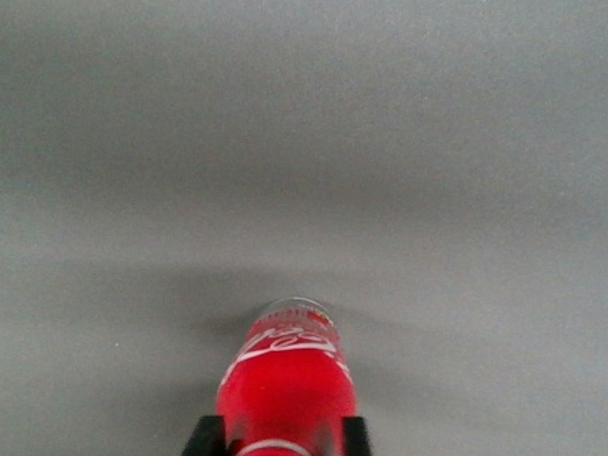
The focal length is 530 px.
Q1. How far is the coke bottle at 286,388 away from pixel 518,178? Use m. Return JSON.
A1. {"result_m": 0.200}

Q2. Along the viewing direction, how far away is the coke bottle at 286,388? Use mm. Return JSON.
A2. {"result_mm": 157}

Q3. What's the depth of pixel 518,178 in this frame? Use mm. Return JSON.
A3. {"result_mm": 293}

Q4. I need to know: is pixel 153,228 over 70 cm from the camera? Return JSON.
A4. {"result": false}

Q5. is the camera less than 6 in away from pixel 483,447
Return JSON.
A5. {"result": false}

